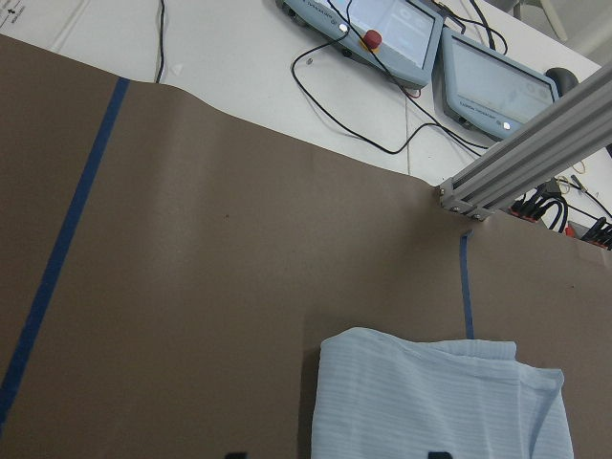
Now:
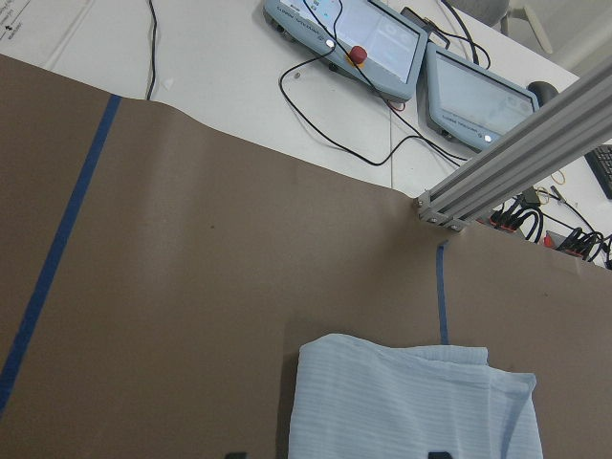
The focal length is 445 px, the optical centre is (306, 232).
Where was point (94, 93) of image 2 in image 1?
[101, 75]
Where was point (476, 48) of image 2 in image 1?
[492, 33]
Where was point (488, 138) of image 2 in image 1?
[506, 125]
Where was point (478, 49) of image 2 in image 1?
[494, 34]
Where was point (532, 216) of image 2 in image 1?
[555, 205]
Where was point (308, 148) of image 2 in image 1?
[322, 136]
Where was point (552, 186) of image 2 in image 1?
[572, 176]
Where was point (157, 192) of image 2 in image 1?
[168, 179]
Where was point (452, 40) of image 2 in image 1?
[468, 25]
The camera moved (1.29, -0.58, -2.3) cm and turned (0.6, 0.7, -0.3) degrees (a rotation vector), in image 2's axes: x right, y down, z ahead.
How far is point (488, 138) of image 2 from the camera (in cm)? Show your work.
Same point in image 1: (506, 125)
Lens distortion: small
Corrected for the turn = (506, 125) rotated by (-0.6, -0.7, 0.3) degrees = (500, 132)
Parallax in x = 500 - 488 = 12 px
Pixels from centre = 500 - 306 = 194 px
Depth = (focal length · move right - pixels from centre · move ahead) / parallax = (445 · 1.29 - 194 · (-2.3)) / 12 = (574.05 - (-446.2)) / 12 = 1020.25 / 12 = 85.0 cm
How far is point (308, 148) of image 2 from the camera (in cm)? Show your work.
Same point in image 1: (322, 136)
Lens distortion: small
Corrected for the turn = (322, 136) rotated by (-0.6, -0.7, 0.3) degrees = (317, 141)
Parallax in x = 317 - 308 = 9 px, too small to triangulate
Depth by eye ≈ 67.4 cm
